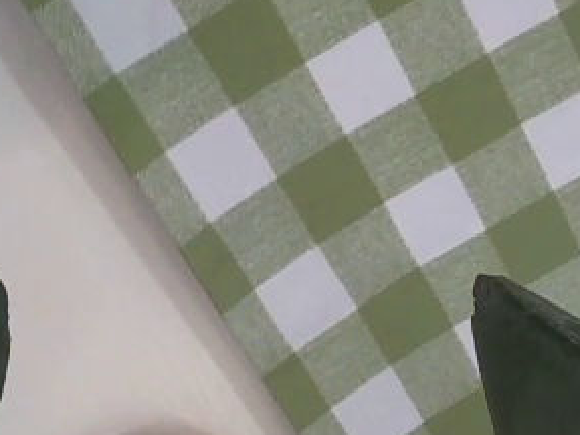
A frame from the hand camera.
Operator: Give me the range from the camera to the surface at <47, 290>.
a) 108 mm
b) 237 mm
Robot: b
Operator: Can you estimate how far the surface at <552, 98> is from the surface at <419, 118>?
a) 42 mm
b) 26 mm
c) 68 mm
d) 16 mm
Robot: a
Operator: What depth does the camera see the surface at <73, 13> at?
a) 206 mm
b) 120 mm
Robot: a
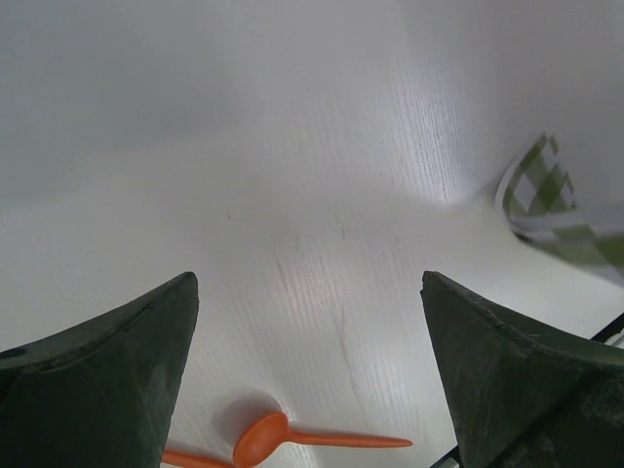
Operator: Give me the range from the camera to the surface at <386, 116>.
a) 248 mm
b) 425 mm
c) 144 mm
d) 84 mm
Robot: a
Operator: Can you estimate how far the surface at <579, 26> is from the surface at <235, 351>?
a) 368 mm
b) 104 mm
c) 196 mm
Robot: a
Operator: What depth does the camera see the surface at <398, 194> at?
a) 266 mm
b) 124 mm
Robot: a
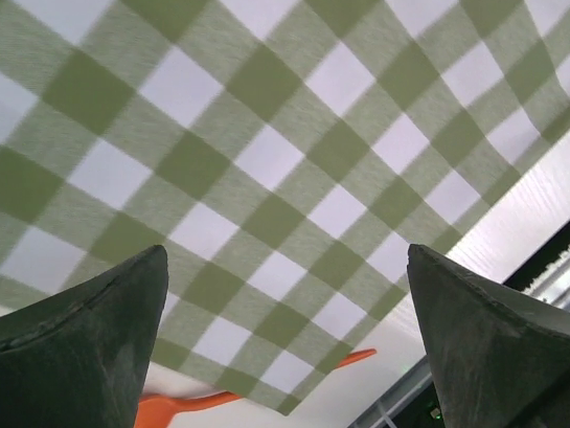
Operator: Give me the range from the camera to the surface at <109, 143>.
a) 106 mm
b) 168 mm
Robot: b
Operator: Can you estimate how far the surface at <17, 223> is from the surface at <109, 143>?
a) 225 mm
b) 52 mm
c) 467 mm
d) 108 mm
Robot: b
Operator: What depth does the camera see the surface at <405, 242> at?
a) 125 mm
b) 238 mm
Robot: b
